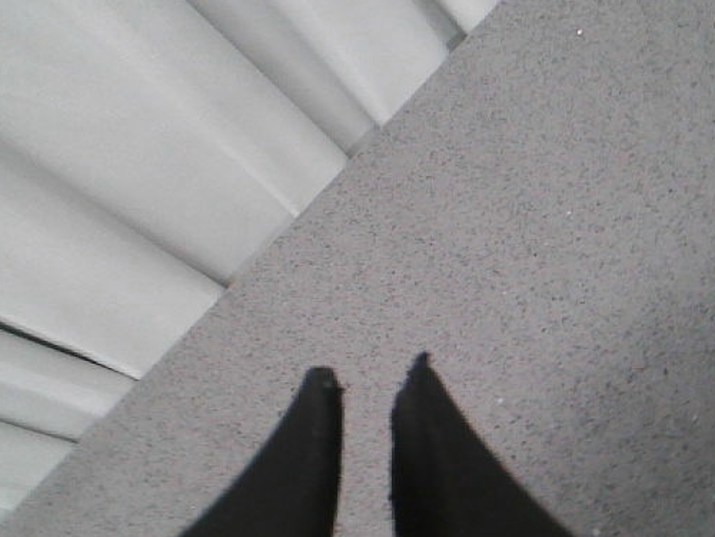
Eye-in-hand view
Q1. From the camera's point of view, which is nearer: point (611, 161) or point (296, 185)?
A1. point (611, 161)

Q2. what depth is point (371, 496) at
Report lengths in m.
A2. 0.465 m

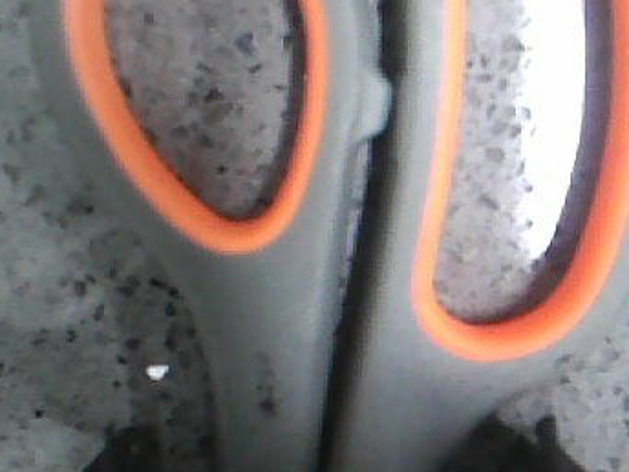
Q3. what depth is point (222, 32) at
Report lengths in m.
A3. 0.117 m

